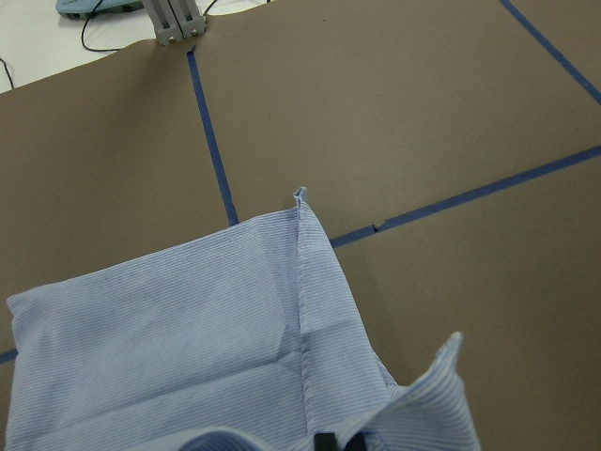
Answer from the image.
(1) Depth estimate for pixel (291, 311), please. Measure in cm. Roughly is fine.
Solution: Estimated at 37 cm.
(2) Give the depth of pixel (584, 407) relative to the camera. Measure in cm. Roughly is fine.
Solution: Maybe 31 cm.
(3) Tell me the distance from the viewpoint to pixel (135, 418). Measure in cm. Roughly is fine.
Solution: 35 cm or so.
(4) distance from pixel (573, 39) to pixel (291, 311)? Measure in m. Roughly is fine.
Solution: About 0.44 m, straight-line.
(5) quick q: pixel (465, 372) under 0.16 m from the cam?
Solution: no
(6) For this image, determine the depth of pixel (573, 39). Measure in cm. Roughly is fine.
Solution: I'd say 49 cm.
